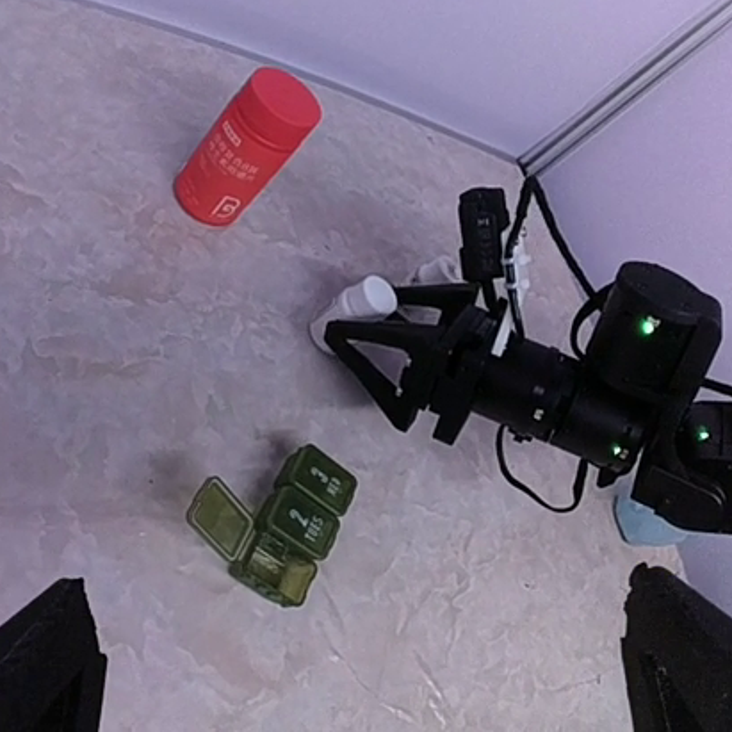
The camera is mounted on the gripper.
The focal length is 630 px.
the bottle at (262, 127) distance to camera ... 35.9 centimeters.
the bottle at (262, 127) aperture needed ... 5.0 centimeters.
